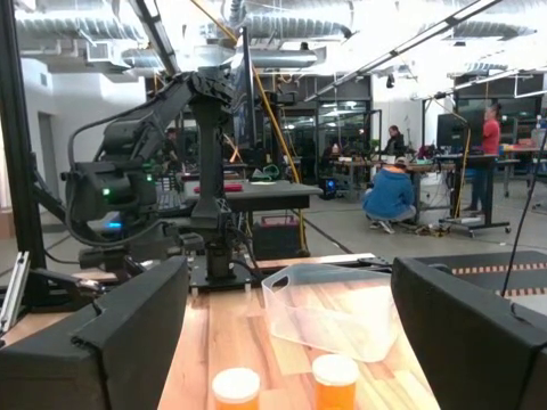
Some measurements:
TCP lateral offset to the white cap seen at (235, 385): 4cm to the left
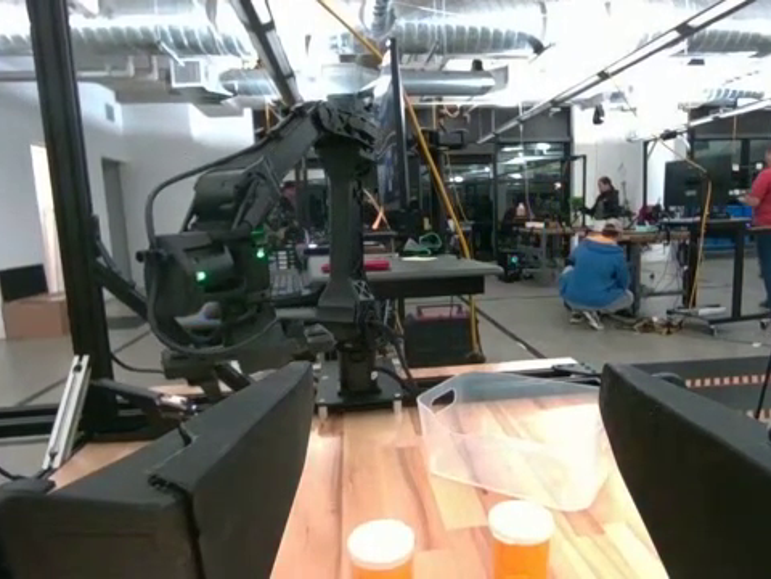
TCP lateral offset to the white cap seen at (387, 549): 3cm to the left
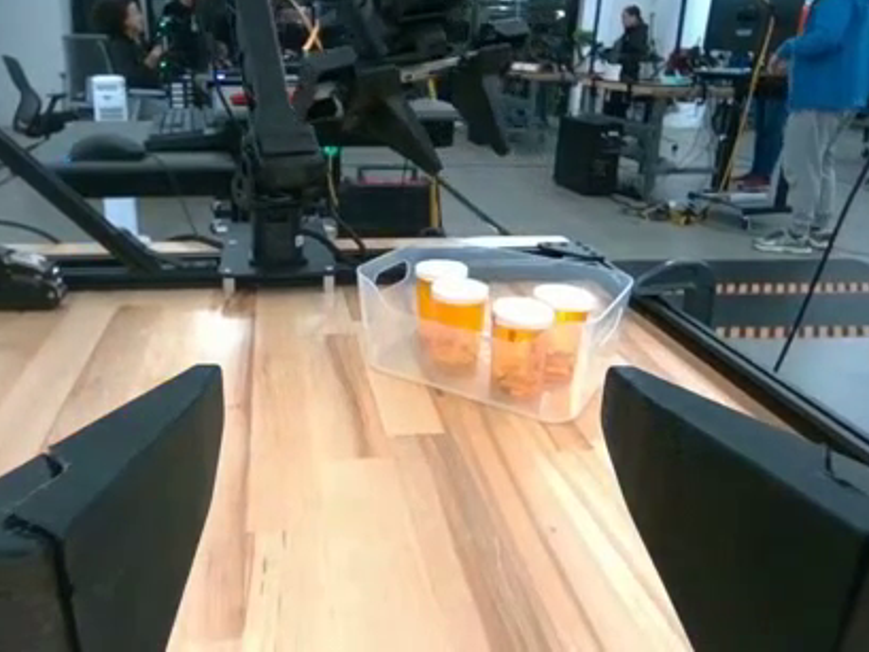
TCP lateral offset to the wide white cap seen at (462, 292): 7cm to the right
